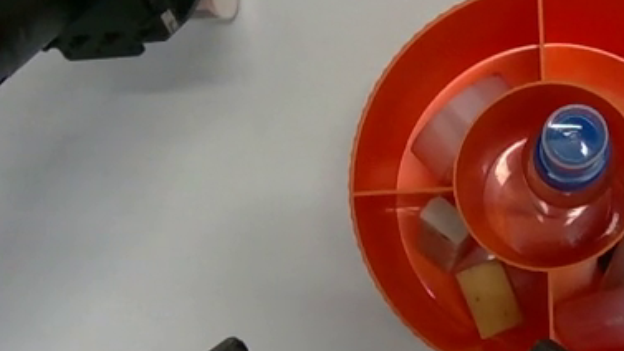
Teleop here, how wide is the bottle near column 547, row 196 so I can set the jaws?
Somewhere near 39mm.
